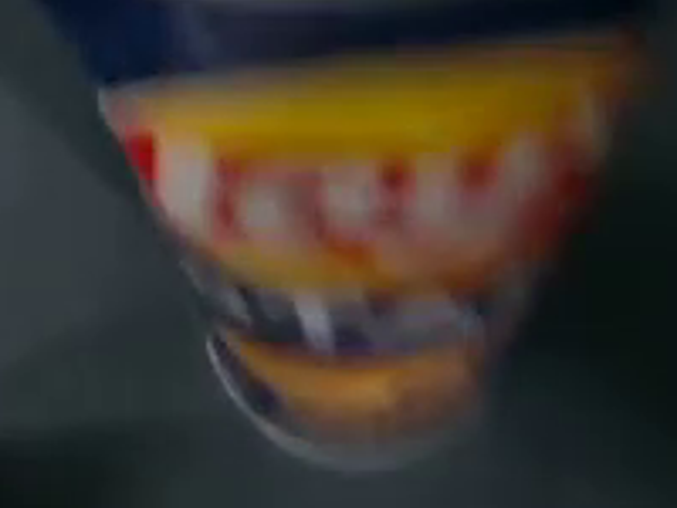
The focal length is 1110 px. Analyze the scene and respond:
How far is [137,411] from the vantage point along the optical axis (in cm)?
25.2

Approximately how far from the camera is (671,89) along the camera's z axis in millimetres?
278

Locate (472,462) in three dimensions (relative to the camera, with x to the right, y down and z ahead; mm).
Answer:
(28, 44, 249)

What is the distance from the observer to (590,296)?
261 mm

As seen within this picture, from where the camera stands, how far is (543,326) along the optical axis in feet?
0.848

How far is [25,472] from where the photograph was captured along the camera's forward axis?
0.247 m

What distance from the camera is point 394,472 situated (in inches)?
9.74

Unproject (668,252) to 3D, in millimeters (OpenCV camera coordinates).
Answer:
(76, -1, 265)

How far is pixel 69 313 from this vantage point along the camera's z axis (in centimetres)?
26.0

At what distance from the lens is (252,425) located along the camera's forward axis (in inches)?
9.88

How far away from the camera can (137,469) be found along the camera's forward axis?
9.74 inches
